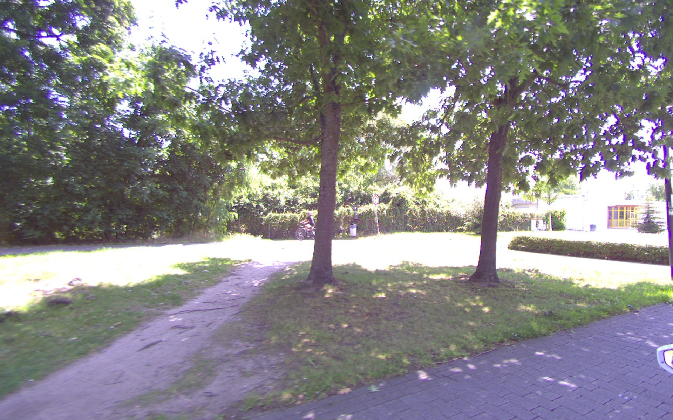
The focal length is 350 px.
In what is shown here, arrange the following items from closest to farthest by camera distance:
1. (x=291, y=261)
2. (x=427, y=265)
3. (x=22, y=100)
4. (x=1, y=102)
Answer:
(x=427, y=265) → (x=291, y=261) → (x=1, y=102) → (x=22, y=100)

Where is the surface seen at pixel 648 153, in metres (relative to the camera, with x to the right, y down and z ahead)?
(6.50, -1.19, 7.26)

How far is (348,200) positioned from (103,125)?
49.1 feet

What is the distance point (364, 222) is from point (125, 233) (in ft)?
41.9

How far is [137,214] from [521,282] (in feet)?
46.6

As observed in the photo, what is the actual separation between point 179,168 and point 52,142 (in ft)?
14.3

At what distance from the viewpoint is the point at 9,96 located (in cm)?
1184

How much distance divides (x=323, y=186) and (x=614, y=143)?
6.29 m

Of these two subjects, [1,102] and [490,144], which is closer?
[490,144]

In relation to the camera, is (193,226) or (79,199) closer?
(79,199)

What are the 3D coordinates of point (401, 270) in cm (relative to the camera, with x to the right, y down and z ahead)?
(152, 136, 845)

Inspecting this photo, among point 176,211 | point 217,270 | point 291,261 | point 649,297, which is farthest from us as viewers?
point 176,211

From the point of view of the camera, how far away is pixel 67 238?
43.8 feet

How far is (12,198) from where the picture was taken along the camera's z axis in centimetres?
1201

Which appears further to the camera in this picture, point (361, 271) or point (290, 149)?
point (290, 149)

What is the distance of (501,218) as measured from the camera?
94.4 feet

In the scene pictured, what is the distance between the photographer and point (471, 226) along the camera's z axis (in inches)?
932

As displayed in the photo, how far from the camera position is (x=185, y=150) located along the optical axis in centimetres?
1504

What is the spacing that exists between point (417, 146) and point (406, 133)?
92 centimetres

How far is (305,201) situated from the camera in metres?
23.9

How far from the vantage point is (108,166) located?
503 inches

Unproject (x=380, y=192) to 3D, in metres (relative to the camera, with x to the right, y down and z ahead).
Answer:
(2.84, -1.32, 23.52)

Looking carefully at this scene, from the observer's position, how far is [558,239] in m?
13.2
